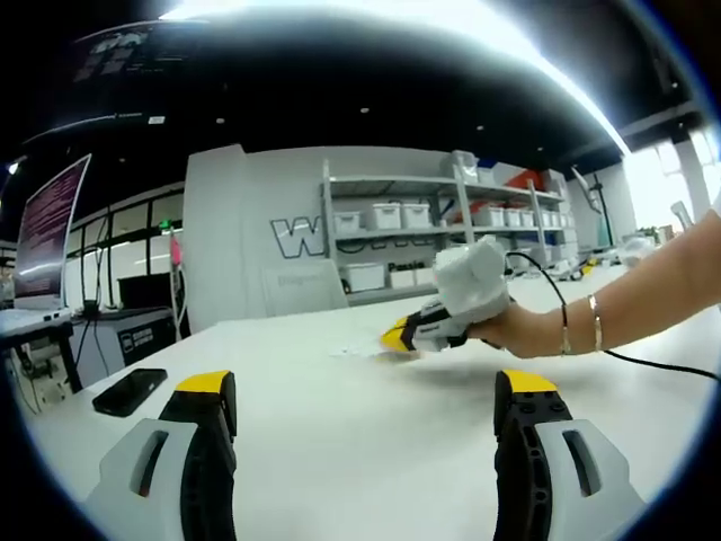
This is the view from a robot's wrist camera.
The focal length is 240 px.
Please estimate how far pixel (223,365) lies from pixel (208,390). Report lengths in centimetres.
about 36.9 cm
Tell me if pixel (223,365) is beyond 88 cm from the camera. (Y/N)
N
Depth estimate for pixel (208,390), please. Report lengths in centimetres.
about 7.7 cm
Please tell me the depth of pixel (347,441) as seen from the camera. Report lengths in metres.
about 0.167 m
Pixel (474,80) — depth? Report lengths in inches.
about 67.4 in
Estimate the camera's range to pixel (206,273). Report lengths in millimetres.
about 2171 mm
